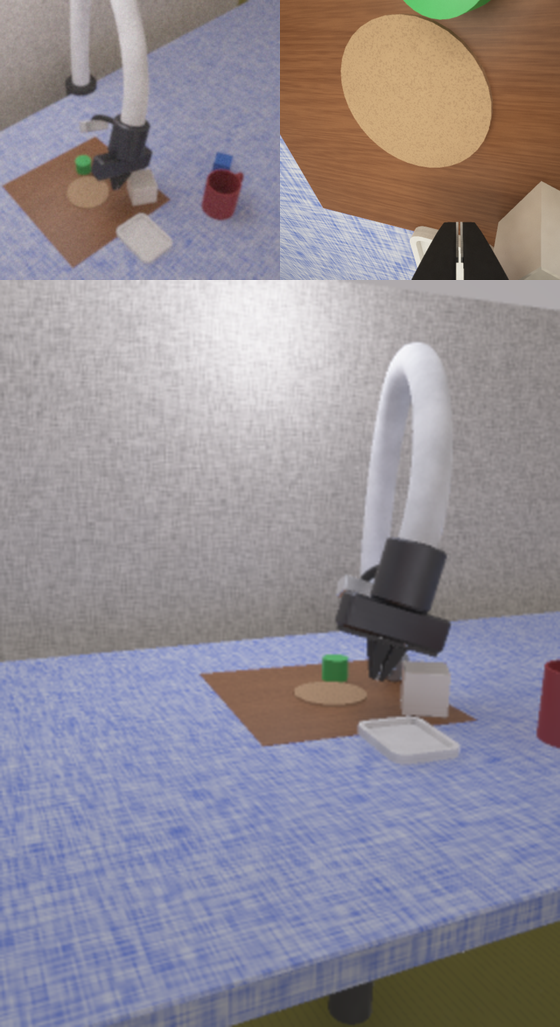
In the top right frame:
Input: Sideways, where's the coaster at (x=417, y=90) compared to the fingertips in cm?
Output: 2.3 cm to the left
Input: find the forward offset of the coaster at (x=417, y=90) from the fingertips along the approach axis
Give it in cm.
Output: ~3.3 cm
